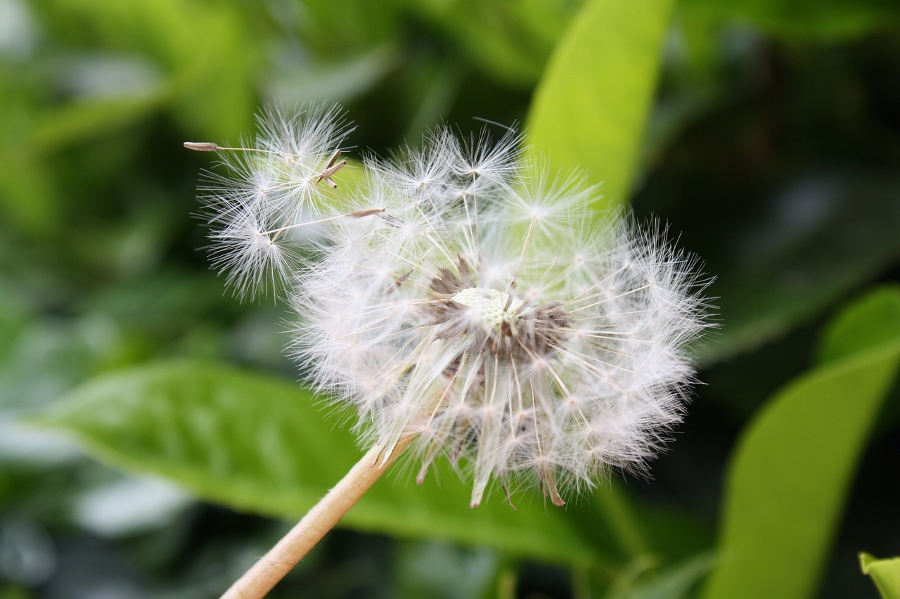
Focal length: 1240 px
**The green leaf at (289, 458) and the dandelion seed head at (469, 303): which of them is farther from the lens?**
The green leaf is deeper.

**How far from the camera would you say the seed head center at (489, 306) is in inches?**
The seed head center at (489, 306) sits about 4.0 inches away.

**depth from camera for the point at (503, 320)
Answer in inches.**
4.0 inches from the camera.

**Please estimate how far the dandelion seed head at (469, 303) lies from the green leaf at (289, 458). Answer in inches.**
2.2 inches or so.

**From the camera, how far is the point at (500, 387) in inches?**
Looks like 4.1 inches.

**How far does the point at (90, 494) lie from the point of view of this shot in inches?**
Somewhere near 7.7 inches.

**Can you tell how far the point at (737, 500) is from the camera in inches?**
That's 5.3 inches.

